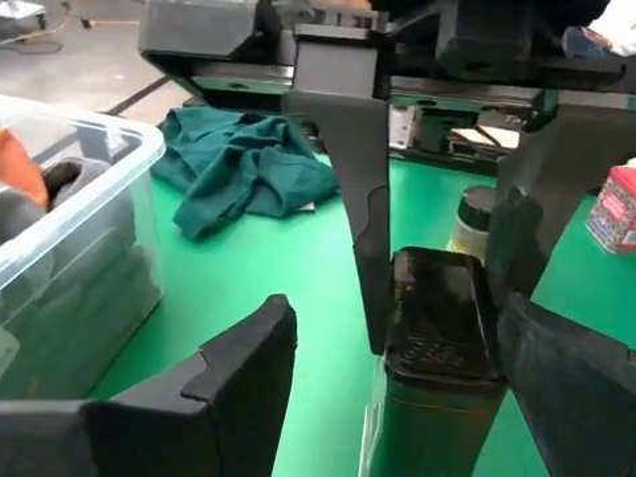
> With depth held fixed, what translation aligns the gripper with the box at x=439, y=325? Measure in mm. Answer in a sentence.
The move is 12 millimetres right and 5 millimetres down.
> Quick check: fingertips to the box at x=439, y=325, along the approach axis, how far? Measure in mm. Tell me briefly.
5 millimetres more.
